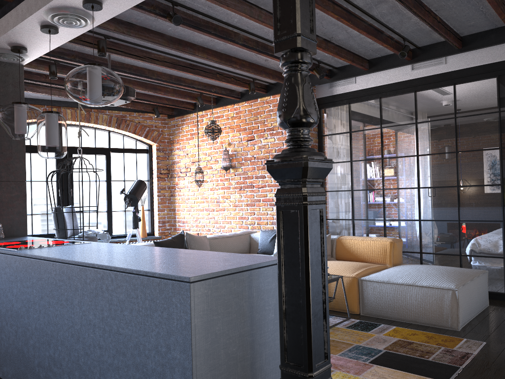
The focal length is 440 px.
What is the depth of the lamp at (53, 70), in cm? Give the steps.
Edges: (52, 62), (53, 79)
Actual size ≈ 19.4 cm
Apparent size = √((53 − 52)² + (79 − 62)²) = 17 px
Depth = focal length × actual size / apparent size = 440 × 19.4 / 17 = 502.1 cm
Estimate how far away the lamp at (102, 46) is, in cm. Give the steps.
Edges: (101, 39), (102, 57)
Actual size ≈ 17.7 cm
Apparent size = √((102 − 101)² + (57 − 39)²) = 18 px
Depth = focal length × actual size / apparent size = 440 × 17.7 / 18 = 432.7 cm
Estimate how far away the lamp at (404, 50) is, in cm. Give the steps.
Edges: (405, 39), (399, 57)
Actual size ≈ 19.5 cm
Apparent size = √((405 − 399)² + (57 − 39)²) = 19 px
Depth = focal length × actual size / apparent size = 440 × 19.5 / 19 = 451.6 cm
